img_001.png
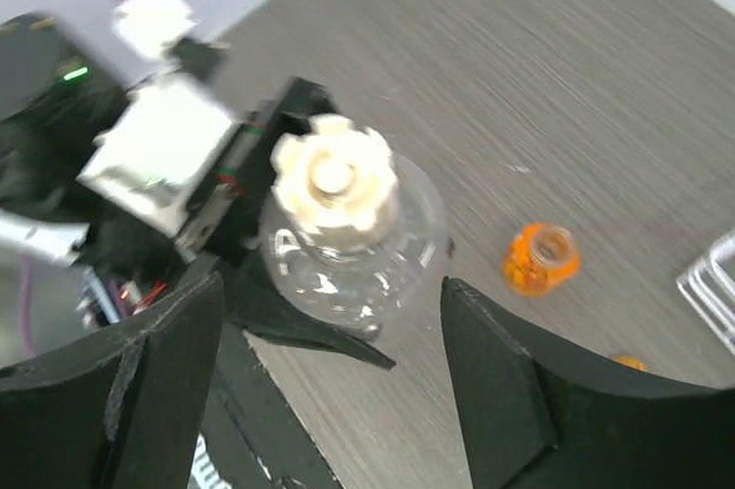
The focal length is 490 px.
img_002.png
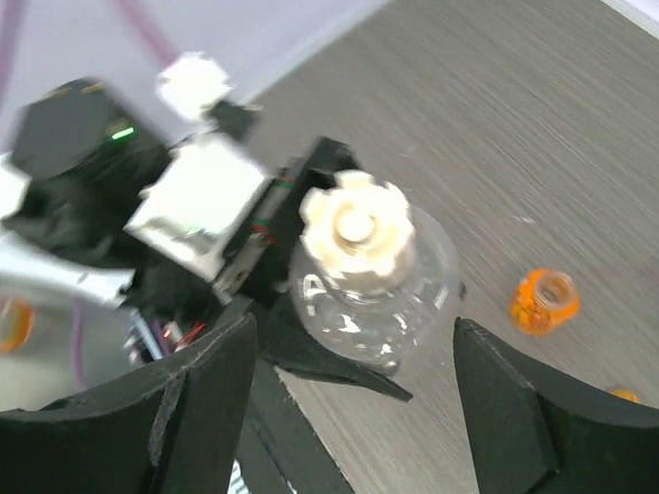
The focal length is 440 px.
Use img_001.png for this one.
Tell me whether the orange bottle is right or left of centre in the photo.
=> right
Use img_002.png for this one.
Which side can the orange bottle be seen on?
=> right
